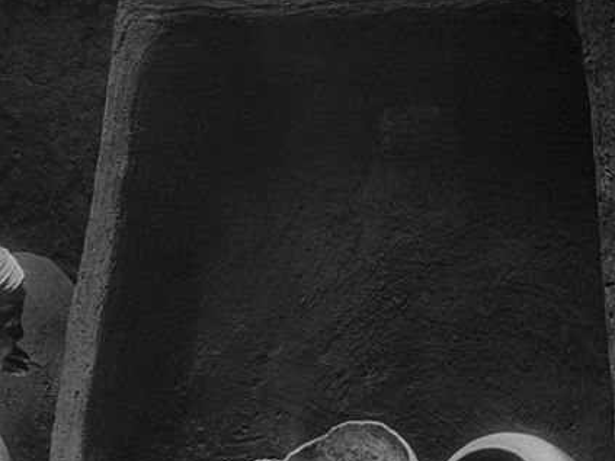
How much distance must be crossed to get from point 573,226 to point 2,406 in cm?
151

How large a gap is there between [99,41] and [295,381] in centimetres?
122

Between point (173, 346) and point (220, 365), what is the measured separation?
0.15m

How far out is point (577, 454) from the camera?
3.28 m

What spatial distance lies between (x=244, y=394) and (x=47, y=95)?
3.81 feet

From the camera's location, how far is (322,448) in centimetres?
340

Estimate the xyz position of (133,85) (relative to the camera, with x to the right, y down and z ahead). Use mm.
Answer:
(-422, -352, 3320)

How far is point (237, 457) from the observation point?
11.7 ft

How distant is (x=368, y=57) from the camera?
132 inches

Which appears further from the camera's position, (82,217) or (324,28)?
(82,217)

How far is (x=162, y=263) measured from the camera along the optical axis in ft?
11.3

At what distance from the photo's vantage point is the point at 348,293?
357cm

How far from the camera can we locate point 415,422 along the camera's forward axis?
351 cm

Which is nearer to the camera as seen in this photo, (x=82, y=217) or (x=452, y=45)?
(x=452, y=45)

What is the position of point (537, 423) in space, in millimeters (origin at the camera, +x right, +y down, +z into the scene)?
(554, 468, 3367)

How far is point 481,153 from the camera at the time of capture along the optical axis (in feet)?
11.2

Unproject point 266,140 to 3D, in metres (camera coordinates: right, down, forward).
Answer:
(-0.10, -0.23, 3.54)

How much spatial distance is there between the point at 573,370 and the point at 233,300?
87 centimetres

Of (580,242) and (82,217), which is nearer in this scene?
(580,242)

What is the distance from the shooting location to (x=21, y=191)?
409cm

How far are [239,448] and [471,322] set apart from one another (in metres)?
0.69
